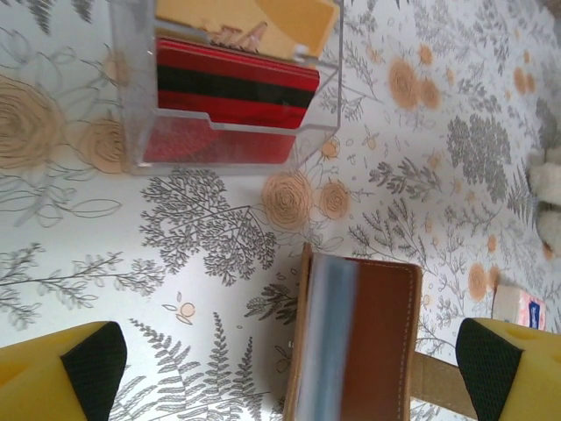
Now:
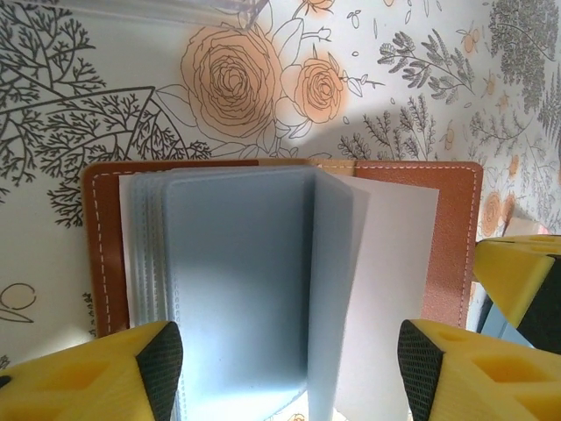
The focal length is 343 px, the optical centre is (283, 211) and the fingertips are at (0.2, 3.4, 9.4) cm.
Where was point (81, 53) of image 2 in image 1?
[221, 193]
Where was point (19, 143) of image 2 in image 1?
[195, 235]
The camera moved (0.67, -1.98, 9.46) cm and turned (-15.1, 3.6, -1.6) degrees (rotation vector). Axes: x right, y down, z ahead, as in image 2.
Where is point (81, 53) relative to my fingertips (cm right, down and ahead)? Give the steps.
Match in image 1: (221, 193)
Lens distortion: small
Corrected for the turn = (221, 193) rotated by (15.1, -3.6, 1.6) degrees = (196, 96)
Disparity in x = 196 - 81 = 115 px
Pixels from centre = 196 - 283 = -87 px
Depth = (focal length * move right - pixels from centre * move ahead) / disparity = (343 * 0.67 - (-87) * 9.46) / 115 = (229.81 - (-823.02)) / 115 = 1052.83 / 115 = 9.2 cm
Right of the camera = (x - centre x) * depth / focal length = (81 - 283) * 9.2 / 343 = -5.4 cm
Down from the camera = (y - centre y) * depth / focal length = (53 - 211) * 9.2 / 343 = -4.2 cm
From the fingertips = (right, down, depth) - fingertips = (-5.4, -4.2, 9.2) - (0.2, 3.4, 9.4) = (-5.6, -7.6, -0.2) cm
Between the fingers? no
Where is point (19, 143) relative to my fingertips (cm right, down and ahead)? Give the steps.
Match in image 1: (195, 235)
Lens distortion: small
Corrected for the turn = (195, 235) rotated by (15.1, -3.6, 1.6) degrees = (170, 140)
Disparity in x = 170 - 19 = 151 px
Pixels from centre = 170 - 283 = -113 px
Depth = (focal length * move right - pixels from centre * move ahead) / disparity = (343 * 0.67 - (-113) * 9.46) / 151 = (229.81 - (-1068.98)) / 151 = 1298.79 / 151 = 8.6 cm
Right of the camera = (x - centre x) * depth / focal length = (19 - 283) * 8.6 / 343 = -6.6 cm
Down from the camera = (y - centre y) * depth / focal length = (143 - 211) * 8.6 / 343 = -1.7 cm
From the fingertips = (right, down, depth) - fingertips = (-6.6, -1.7, 8.6) - (0.2, 3.4, 9.4) = (-6.8, -5.1, -0.8) cm
Between the fingers? no
